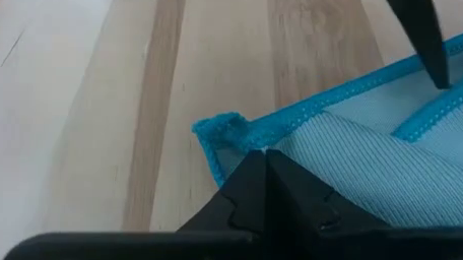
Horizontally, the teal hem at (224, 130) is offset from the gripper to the left.
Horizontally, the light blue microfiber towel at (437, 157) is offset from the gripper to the right.
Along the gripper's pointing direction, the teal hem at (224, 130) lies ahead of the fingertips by 1.1 centimeters.
